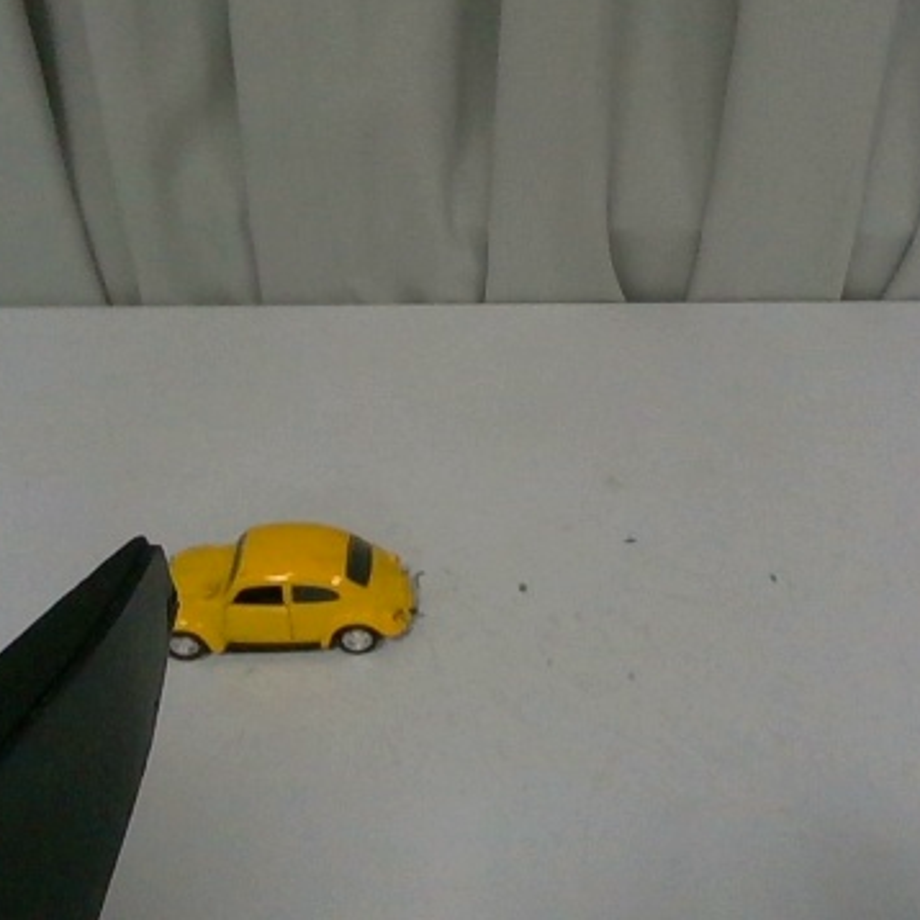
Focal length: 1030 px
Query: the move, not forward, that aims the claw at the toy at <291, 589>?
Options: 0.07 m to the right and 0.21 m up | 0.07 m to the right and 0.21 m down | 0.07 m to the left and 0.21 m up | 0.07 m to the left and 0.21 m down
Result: 0.07 m to the left and 0.21 m down
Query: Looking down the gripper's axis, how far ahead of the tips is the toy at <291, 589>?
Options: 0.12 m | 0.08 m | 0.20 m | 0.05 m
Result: 0.20 m
